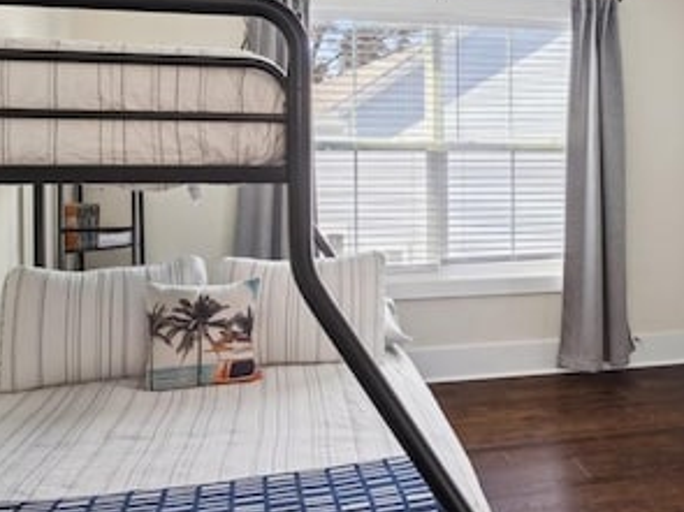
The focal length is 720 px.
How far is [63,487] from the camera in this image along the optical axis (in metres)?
1.83

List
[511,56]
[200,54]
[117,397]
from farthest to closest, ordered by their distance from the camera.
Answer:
[511,56], [117,397], [200,54]

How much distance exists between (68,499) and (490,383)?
8.57 ft

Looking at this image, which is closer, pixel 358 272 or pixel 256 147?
pixel 256 147

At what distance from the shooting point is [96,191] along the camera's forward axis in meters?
3.77

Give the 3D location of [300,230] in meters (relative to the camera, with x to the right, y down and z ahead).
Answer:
(-0.07, -0.05, 1.28)

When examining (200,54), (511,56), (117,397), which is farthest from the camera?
(511,56)

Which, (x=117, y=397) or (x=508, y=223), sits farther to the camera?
(x=508, y=223)

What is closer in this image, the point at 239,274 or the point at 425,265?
the point at 239,274

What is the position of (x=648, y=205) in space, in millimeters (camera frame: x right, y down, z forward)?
(1808, -294, 3993)

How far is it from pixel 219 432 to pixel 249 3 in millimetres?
1284

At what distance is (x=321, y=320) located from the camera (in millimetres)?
1302

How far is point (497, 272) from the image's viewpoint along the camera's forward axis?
13.2 feet

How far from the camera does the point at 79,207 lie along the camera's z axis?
3.43 m

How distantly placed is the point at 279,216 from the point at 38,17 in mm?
1359

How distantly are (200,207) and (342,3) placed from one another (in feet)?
4.20

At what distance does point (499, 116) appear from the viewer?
389 centimetres

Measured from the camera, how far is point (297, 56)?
3.94 feet

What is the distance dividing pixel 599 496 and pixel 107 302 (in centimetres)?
187

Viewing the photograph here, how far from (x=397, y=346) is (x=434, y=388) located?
1.11 m

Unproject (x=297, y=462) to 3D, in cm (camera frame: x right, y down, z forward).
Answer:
(-9, 49, 188)

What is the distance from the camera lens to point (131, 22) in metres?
3.63

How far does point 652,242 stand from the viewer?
13.2ft
